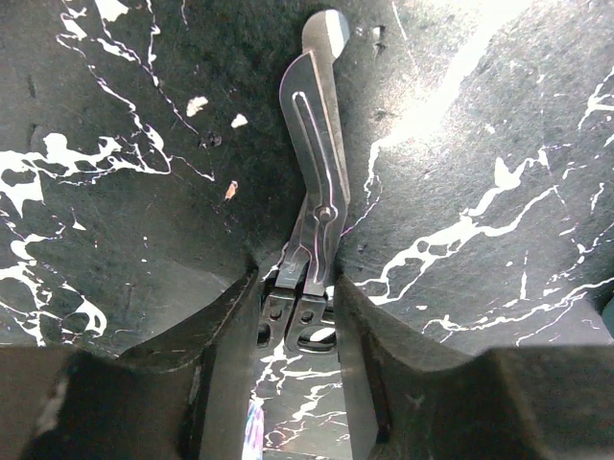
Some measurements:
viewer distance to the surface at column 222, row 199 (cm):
12.1
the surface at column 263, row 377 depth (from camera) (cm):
20.8
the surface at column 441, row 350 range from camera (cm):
7.4
